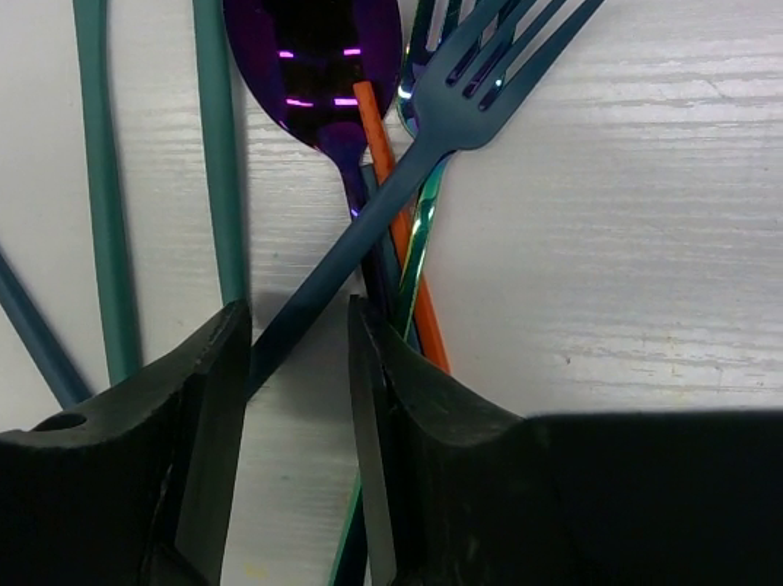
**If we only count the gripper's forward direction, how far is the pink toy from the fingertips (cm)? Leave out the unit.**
can't see any pink toy

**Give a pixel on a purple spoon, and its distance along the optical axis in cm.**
(311, 25), 12.9 cm

